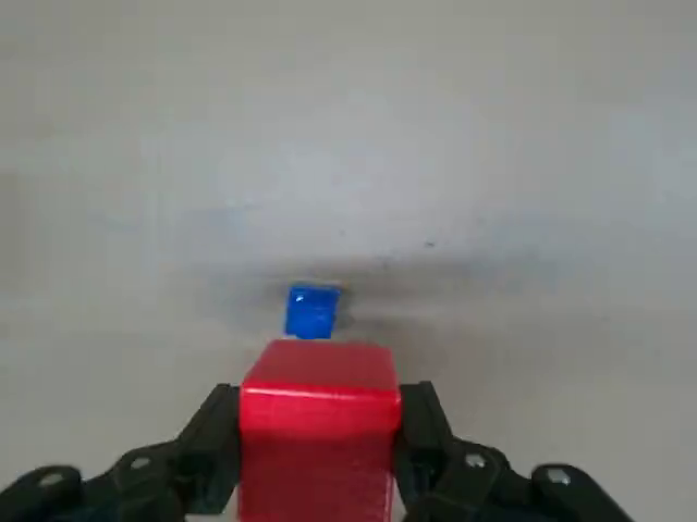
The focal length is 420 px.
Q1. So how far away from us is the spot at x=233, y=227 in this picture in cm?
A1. 30.4

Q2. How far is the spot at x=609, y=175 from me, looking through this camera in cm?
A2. 30.2

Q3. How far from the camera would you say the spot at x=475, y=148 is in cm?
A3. 30.0

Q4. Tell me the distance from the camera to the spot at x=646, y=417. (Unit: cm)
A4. 31.8

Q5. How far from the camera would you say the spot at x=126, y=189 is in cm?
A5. 30.2

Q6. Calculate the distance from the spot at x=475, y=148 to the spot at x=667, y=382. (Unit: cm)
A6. 22.9

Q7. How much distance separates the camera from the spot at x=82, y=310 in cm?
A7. 31.0

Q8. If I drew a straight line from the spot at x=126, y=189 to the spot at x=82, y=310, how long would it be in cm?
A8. 9.6

